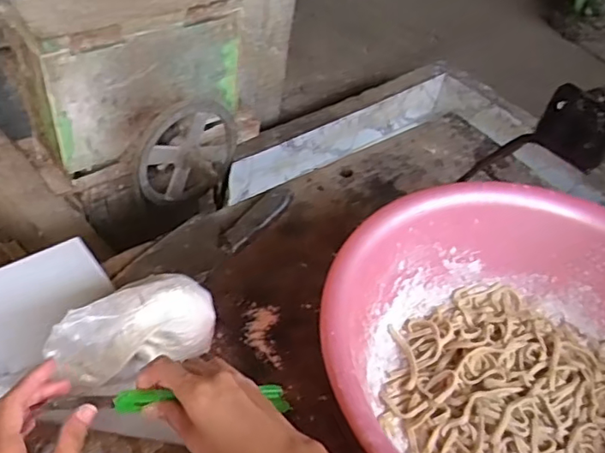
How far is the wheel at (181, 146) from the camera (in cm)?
97.9
